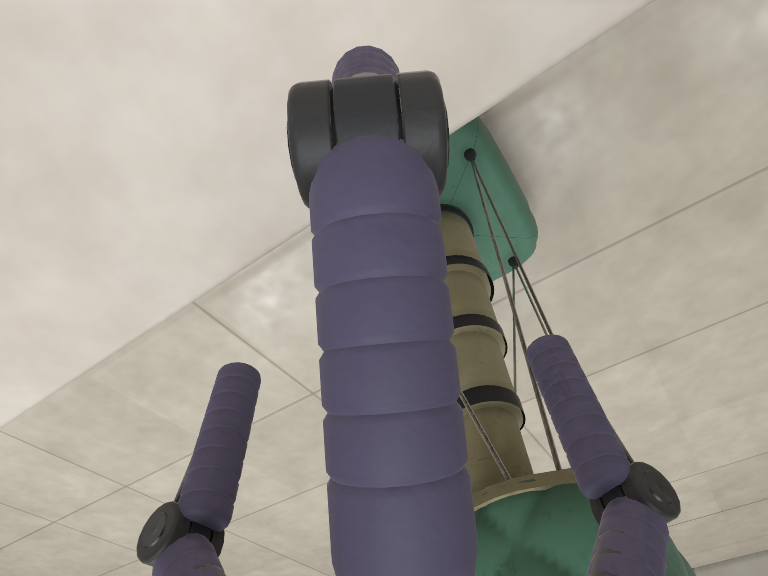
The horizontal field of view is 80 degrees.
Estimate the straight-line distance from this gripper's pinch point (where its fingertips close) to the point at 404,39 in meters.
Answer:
0.174

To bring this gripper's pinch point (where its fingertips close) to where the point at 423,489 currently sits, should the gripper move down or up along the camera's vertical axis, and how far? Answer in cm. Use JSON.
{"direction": "down", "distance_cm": 1.6}

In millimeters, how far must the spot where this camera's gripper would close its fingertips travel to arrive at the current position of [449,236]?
913

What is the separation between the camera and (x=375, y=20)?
23.8 cm

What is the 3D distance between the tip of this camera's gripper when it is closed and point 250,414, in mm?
55

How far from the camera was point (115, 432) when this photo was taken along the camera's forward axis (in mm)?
1994

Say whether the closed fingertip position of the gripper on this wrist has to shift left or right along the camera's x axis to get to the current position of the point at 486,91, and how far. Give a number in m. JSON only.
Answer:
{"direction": "right", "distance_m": 0.058}

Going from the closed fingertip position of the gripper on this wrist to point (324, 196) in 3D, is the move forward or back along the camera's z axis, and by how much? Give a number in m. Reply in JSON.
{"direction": "back", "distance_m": 0.088}

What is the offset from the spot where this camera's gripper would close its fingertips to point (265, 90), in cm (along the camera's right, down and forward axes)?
(-6.7, -11.1, 12.5)

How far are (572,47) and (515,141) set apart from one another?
1058 mm

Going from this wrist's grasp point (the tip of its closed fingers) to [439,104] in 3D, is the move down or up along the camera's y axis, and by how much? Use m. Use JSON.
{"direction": "up", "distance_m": 0.019}

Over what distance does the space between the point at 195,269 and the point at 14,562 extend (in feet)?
11.902

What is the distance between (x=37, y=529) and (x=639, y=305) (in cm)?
320.8

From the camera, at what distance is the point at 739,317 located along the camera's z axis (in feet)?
5.660

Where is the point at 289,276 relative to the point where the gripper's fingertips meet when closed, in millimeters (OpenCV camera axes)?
(-308, -38, 1366)

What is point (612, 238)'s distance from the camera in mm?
1465

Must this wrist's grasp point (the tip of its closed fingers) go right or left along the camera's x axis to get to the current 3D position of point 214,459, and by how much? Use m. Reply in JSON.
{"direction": "left", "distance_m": 0.045}

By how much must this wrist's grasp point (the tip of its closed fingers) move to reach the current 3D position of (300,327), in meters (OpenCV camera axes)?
(-0.299, 0.140, 1.515)

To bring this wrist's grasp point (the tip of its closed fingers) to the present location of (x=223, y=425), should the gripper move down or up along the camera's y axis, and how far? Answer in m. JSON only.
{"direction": "down", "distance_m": 0.038}

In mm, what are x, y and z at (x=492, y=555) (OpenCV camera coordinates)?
(105, 259, 447)
